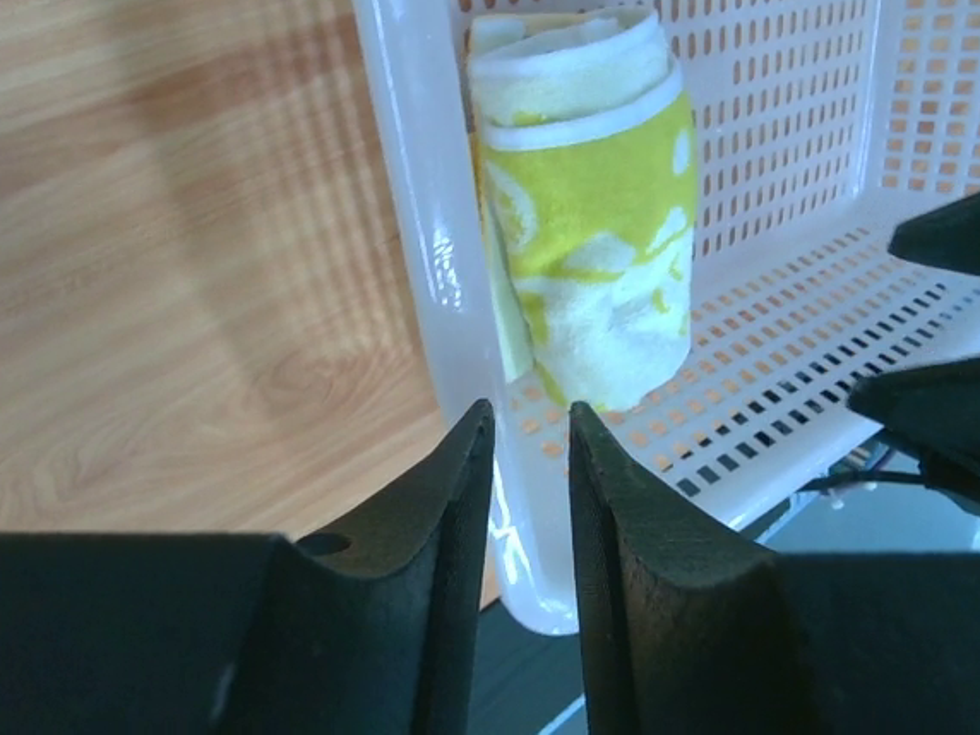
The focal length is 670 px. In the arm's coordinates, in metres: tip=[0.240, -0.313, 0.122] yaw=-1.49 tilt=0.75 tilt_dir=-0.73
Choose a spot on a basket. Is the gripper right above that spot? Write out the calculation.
Basket: at (878, 59)
Spot straight below the gripper: (350, 288)
Offset right in the picture: about 0.288 m
Offset up in the picture: about 0.080 m
Picture right, in the arm's axes = (cos(yaw), sin(yaw)) = (cos(-1.49), sin(-1.49)) = (0.081, -0.997)
Picture up, in the arm's axes = (-sin(yaw), cos(yaw)) = (0.997, 0.081)
Move = offset right * picture right + offset up * picture up = 0.288 * (0.081, -0.997) + 0.080 * (0.997, 0.081) = (0.103, -0.281) m
Goal = tip + move = (0.240, -0.313) + (0.103, -0.281) = (0.343, -0.594) m
Length of the move = sqrt(0.103^2 + (-0.281)^2) = 0.299 m
Lined up (within 0.02 m)? 0.299 >= 0.02, so no
